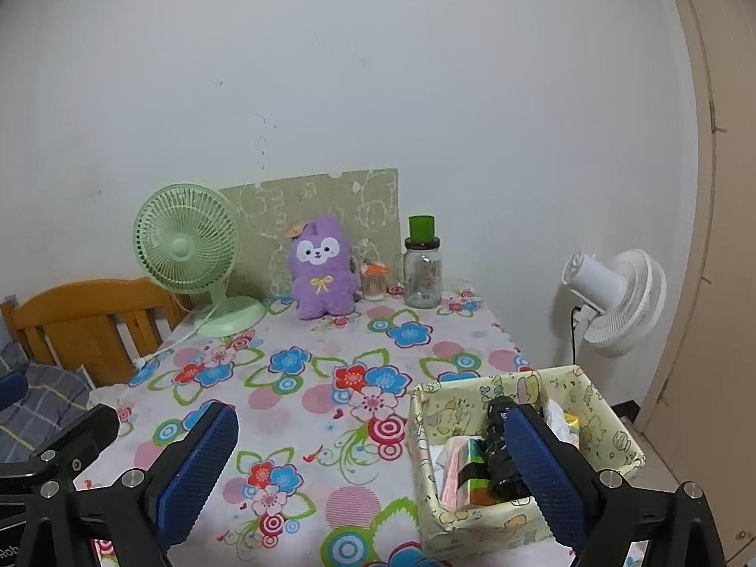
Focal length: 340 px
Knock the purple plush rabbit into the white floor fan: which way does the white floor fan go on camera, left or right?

right

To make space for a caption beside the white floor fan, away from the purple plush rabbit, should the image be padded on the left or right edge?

right

